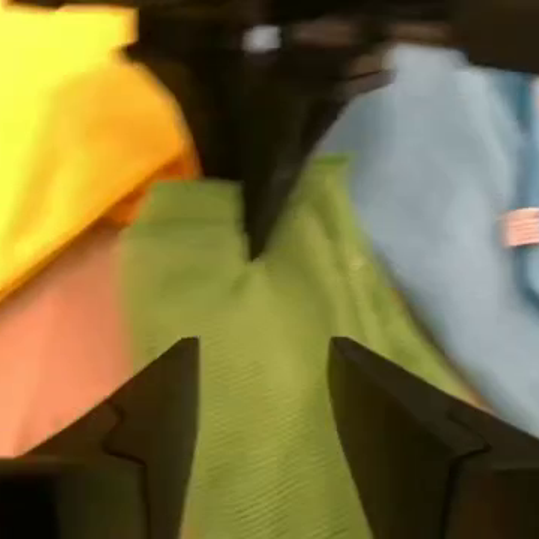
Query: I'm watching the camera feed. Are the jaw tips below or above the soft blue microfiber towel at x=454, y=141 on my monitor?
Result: below
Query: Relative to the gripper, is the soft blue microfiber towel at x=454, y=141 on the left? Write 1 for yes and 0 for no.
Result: 0
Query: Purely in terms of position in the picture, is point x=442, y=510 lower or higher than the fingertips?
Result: lower
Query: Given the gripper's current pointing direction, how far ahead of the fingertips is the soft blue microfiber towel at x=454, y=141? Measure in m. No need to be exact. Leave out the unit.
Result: 0.16
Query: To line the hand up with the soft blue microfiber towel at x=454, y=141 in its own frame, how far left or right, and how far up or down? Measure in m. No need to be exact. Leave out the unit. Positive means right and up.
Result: [0.10, 0.03]
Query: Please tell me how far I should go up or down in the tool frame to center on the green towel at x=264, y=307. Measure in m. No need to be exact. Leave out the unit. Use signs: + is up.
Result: -0.03
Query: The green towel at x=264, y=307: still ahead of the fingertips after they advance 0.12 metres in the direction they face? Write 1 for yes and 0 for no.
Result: 0
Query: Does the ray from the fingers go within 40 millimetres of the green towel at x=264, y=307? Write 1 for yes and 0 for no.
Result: 1
